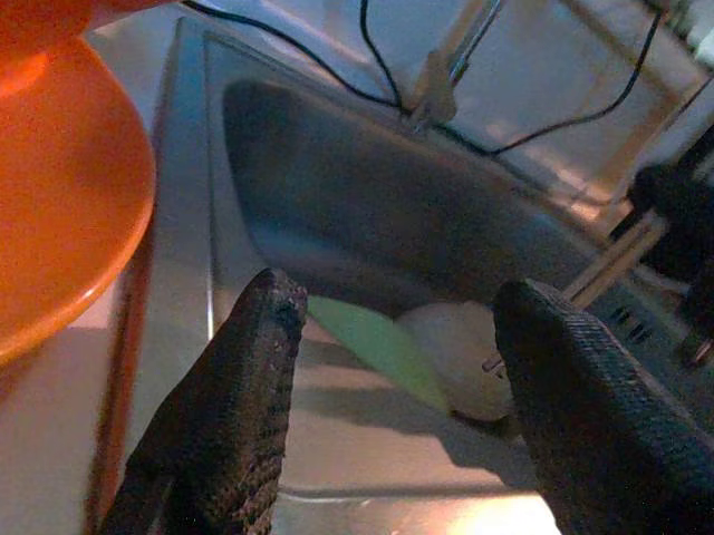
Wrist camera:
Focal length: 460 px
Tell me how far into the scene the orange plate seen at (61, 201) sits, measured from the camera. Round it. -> It's about 14cm away.
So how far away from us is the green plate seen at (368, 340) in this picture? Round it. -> The camera is 45cm from the green plate seen at (368, 340).
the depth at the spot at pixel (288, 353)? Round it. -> Around 8cm.
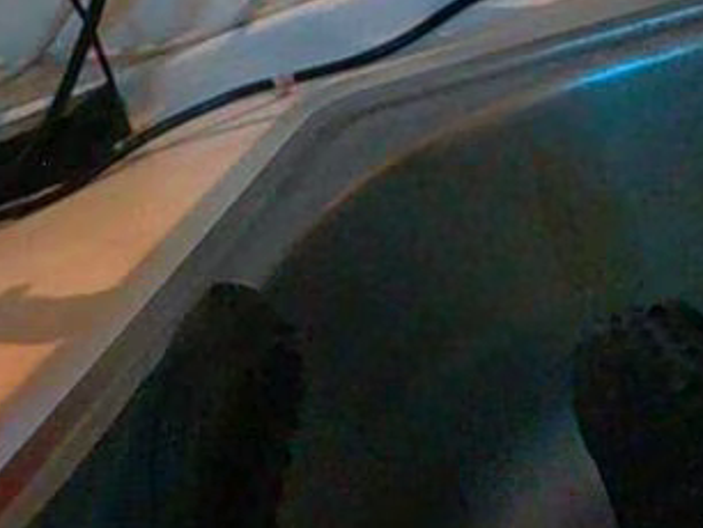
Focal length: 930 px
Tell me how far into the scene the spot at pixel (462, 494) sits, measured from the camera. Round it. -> It's about 33cm away.
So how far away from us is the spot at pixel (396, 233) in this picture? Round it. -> The camera is 32cm from the spot at pixel (396, 233).
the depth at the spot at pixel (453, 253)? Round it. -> Around 33cm.
